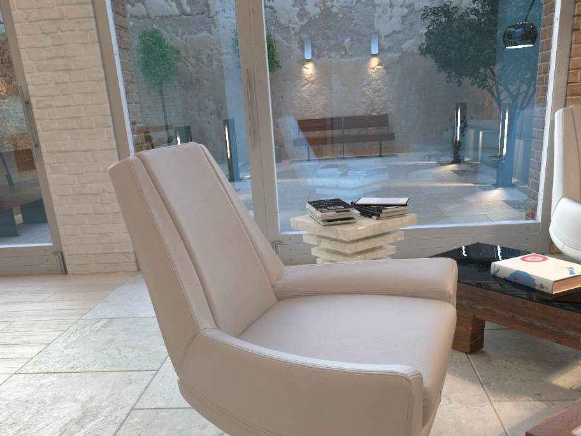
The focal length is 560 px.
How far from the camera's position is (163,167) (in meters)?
1.74

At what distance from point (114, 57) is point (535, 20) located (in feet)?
8.88

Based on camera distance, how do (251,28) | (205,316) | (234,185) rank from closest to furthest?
1. (205,316)
2. (251,28)
3. (234,185)

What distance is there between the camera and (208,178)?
6.33ft

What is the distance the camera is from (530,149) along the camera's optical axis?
3858 mm

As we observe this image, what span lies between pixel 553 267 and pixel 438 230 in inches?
65.7

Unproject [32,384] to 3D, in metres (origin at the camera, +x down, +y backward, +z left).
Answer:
(0.74, -2.40, 1.16)

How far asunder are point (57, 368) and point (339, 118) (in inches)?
95.1

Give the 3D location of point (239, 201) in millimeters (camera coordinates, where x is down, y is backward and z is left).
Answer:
(-56, -2053, 183)

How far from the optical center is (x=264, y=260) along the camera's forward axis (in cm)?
204

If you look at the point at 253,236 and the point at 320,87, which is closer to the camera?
the point at 253,236

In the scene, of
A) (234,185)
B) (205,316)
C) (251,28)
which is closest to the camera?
(205,316)

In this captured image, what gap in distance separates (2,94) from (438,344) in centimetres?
370

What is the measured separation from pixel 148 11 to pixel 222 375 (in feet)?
10.2

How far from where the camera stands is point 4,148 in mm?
4162

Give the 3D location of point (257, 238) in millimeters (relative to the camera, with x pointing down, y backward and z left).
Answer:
(74, -2046, 122)

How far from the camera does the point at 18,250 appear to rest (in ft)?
13.9

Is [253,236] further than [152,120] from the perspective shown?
No

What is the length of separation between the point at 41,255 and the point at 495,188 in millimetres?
3359

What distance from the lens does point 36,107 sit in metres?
3.99

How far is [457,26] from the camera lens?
12.4 ft

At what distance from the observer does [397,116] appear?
3895mm

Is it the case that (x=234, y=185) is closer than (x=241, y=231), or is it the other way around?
(x=241, y=231)
